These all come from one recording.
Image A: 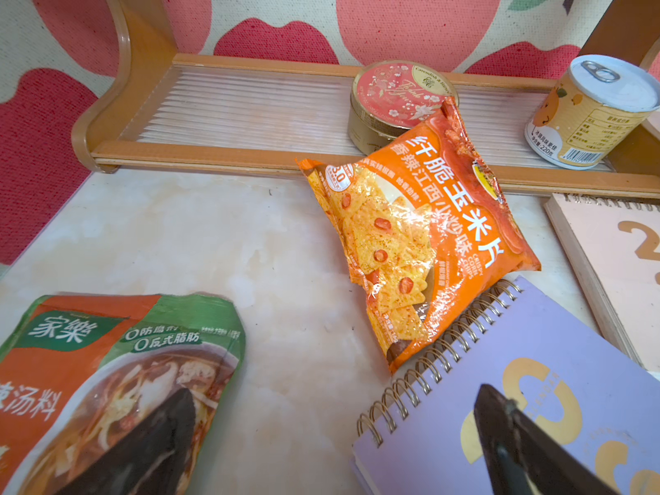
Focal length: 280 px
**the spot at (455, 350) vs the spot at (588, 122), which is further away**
the spot at (588, 122)

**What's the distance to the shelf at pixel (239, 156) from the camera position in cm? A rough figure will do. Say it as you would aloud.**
twenty-two centimetres

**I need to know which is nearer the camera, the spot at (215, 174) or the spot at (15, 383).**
the spot at (15, 383)

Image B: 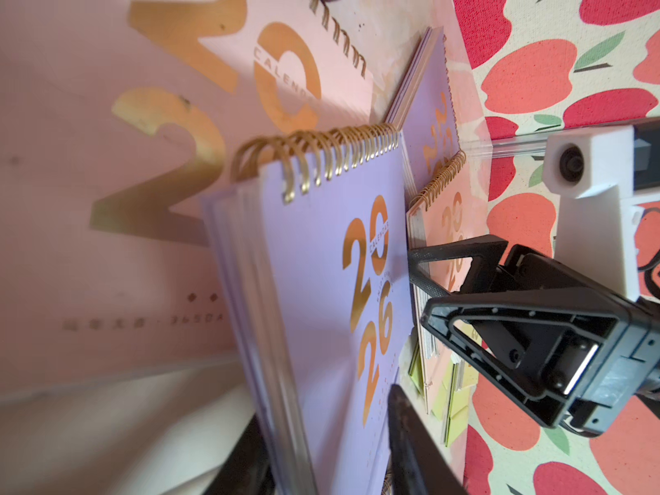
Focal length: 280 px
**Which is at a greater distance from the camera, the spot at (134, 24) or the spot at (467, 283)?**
the spot at (467, 283)

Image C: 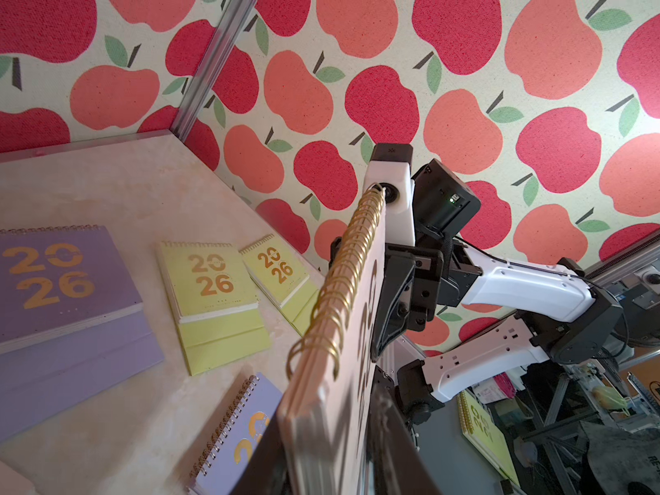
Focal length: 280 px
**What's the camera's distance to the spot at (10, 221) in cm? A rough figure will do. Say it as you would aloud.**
thirty-five centimetres

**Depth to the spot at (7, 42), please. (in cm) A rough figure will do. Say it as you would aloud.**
thirty-four centimetres

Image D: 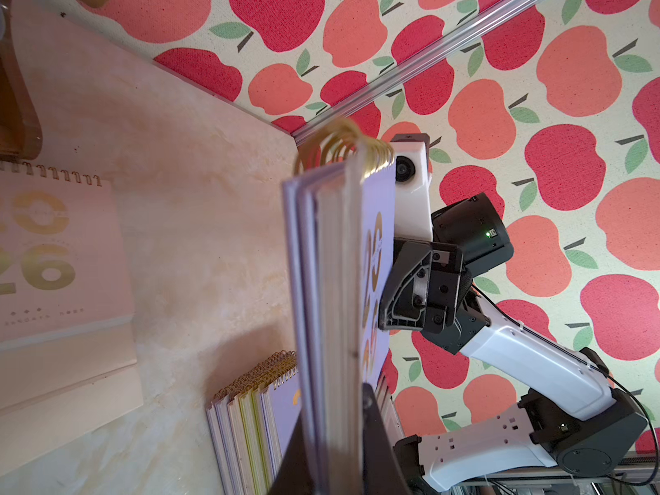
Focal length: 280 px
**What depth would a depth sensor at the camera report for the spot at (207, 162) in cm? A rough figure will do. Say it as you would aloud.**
forty-five centimetres

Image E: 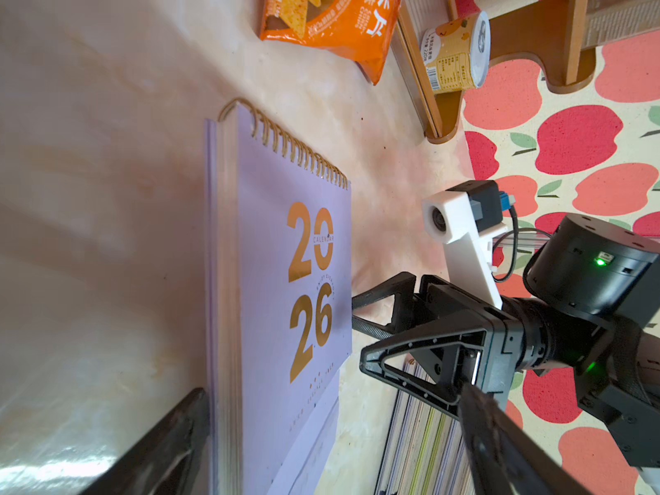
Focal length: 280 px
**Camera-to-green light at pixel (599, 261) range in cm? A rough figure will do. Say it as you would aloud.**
seventeen centimetres

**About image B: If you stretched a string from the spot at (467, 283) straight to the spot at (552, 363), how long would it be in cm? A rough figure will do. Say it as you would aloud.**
six centimetres

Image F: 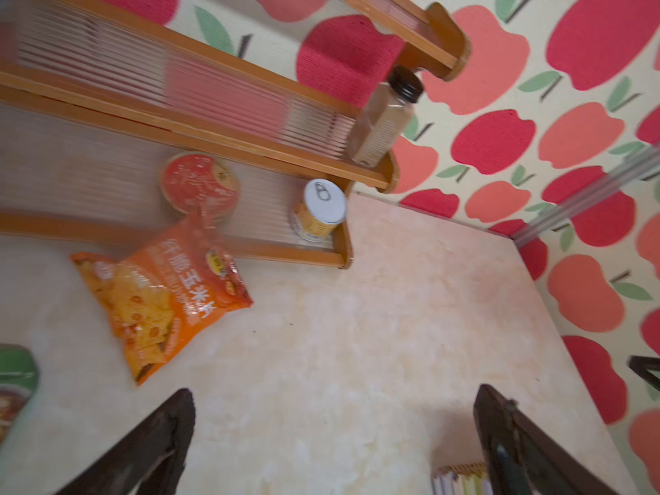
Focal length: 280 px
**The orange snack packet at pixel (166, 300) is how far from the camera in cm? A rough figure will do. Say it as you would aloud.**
twenty-eight centimetres

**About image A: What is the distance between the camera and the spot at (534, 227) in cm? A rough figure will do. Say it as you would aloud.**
twenty-three centimetres

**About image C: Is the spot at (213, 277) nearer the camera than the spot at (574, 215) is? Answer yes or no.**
yes

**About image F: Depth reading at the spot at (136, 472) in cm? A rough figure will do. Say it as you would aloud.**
seven centimetres

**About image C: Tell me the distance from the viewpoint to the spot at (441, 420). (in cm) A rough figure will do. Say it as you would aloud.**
seventy-five centimetres

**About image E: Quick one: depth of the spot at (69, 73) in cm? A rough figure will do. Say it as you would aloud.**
ten centimetres

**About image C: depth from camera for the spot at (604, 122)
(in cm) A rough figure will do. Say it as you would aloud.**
fifty-seven centimetres

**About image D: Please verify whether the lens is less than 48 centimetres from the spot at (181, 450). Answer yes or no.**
yes

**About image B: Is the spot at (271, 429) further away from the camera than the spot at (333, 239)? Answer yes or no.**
no

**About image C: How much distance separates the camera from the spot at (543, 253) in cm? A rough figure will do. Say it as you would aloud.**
seventy-one centimetres

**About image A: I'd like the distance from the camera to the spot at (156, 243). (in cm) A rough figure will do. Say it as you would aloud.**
twenty centimetres

